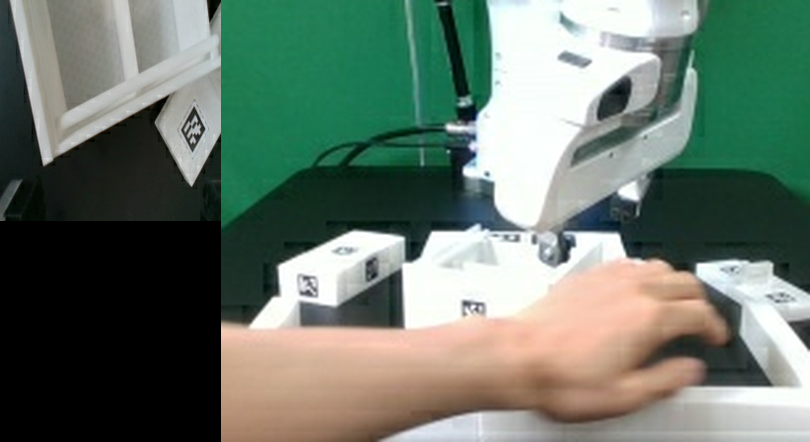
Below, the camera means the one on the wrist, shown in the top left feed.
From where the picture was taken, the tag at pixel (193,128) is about 16.4 centimetres away.
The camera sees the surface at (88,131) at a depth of 10.2 centimetres.
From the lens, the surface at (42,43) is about 10.9 centimetres away.
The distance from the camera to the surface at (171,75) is 11.9 centimetres.
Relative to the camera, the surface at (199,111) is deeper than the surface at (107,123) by 5.9 centimetres.
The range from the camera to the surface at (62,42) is 15.2 centimetres.
